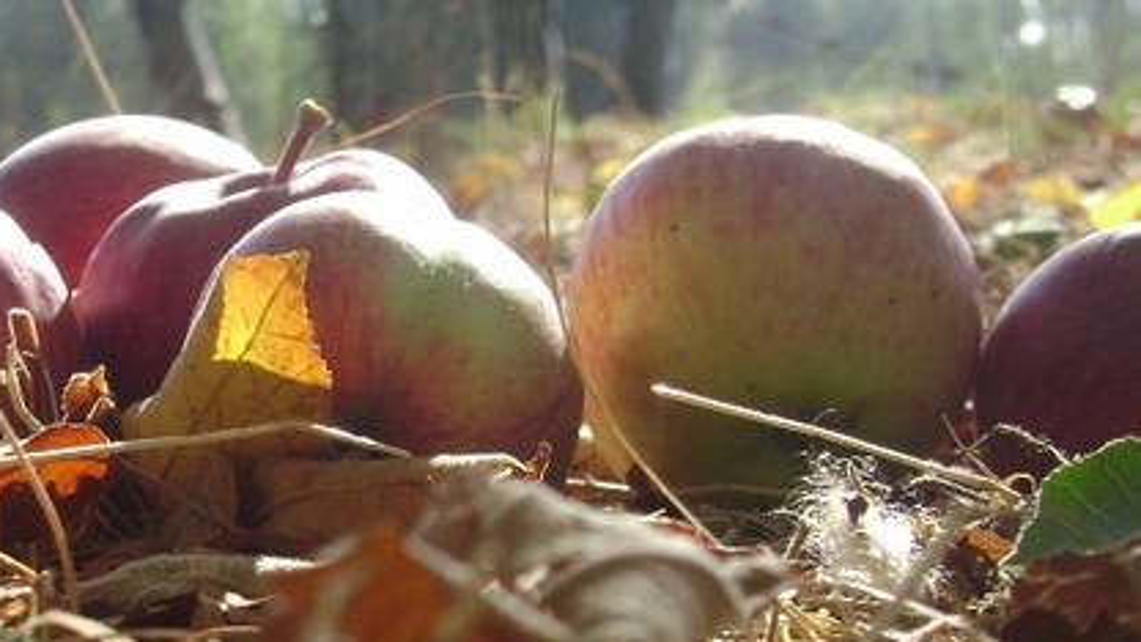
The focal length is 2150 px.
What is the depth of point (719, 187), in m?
0.420
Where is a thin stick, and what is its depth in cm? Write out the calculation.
Position in the image: (837, 440)
Opposite edges: (654, 388), (1016, 495)
Apparent size = sqrt((1016 - 654)^2 + (495 - 388)^2) = 377 px
True size: about 6.4 cm
Distance = focal length * true size / apparent size = 2150 * 6.4 / 377 = 36.5 cm
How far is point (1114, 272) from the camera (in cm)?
41.8
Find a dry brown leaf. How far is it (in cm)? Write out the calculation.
Position in the image: (602, 569)
Opposite edges: (429, 511), (747, 618)
Apparent size = sqrt((747 - 429)^2 + (618 - 511)^2) = 336 px
True size: about 4.0 cm
Distance = focal length * true size / apparent size = 2150 * 4.0 / 336 = 25.6 cm
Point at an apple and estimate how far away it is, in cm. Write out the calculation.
Position in the image: (772, 303)
Opposite edges: (580, 336), (975, 264)
Apparent size = sqrt((975 - 580)^2 + (336 - 264)^2) = 402 px
True size: about 7.9 cm
Distance = focal length * true size / apparent size = 2150 * 7.9 / 402 = 42.3 cm
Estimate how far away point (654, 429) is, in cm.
43.6
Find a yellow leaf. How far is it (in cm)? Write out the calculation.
Position in the image: (239, 374)
Opposite edges: (171, 486), (305, 253)
Apparent size = sqrt((305 - 171)^2 + (486 - 253)^2) = 269 px
True size: about 4.5 cm
Distance = focal length * true size / apparent size = 2150 * 4.5 / 269 = 36.0 cm
